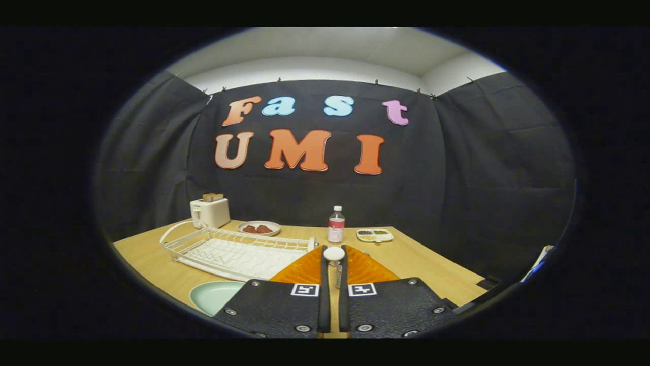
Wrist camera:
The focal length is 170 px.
Between the surface at x=235, y=211 and the surface at x=218, y=251, the one that lies farther from the camera is the surface at x=235, y=211.
From where the picture was taken, the surface at x=460, y=251 is about 26 inches away.
The camera is separated from the surface at x=436, y=176 by 33 inches.
The camera depth at the surface at x=436, y=262 is 15 inches.
The distance between the lens and the surface at x=331, y=69 is 36 inches.
The depth of the surface at x=209, y=147 is 34 inches.
The Euclidean distance from the surface at x=436, y=176 to the surface at x=209, y=147 measures 57 inches.
